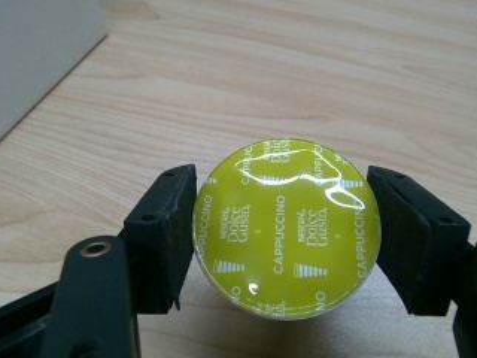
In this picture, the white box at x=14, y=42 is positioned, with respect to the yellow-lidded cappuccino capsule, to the left.
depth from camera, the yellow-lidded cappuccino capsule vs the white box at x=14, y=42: closer
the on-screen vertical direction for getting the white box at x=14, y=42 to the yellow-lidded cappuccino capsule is down
